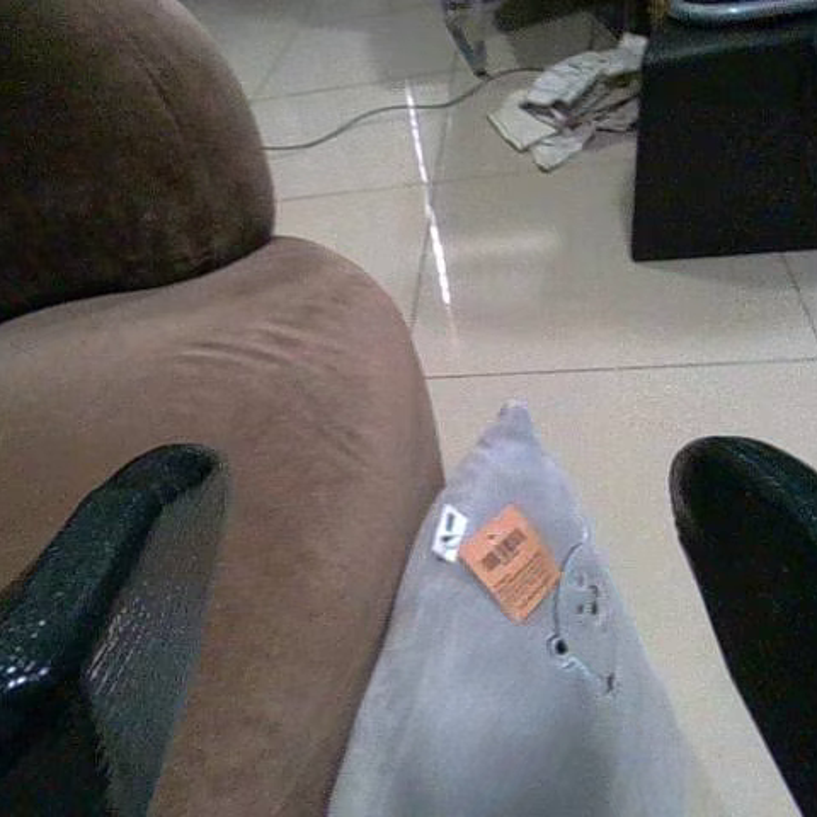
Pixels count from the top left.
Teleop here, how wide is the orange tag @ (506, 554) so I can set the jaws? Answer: 4.7 cm or so.
